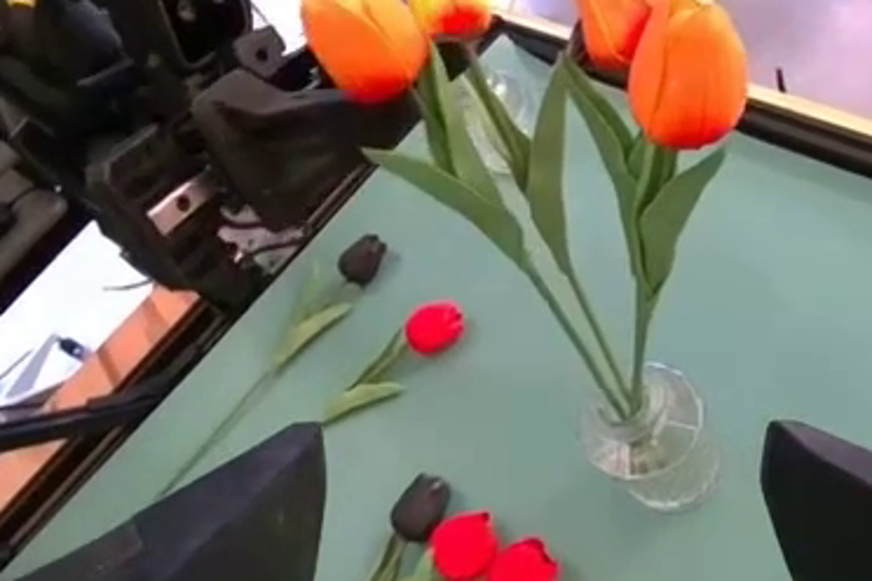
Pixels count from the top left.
Q1. does moving the orange tulip at 366,40 to the red tulip at 465,542 mean bringing it closer to the camera or farther from the camera?
A1. Farther

Q2. gripper too close to the yellow-and-red tulip at 690,73. which way should it move sideways, left or right?
A2. Left

Q3. As the image shows it, is the orange tulip at 366,40 left or right of the yellow-and-red tulip at 690,73?
A3. Left

Q4. in this photo, which way does the red tulip at 465,542 have to slide to end up at the yellow-and-red tulip at 690,73: right or left?
A4. Right

Q5. camera-relative depth of the yellow-and-red tulip at 690,73 versus the red tulip at 465,542: closer or farther?
A5. Closer

Q6. On screen, relative to the red tulip at 465,542, is the yellow-and-red tulip at 690,73 up or down?
A6. Up

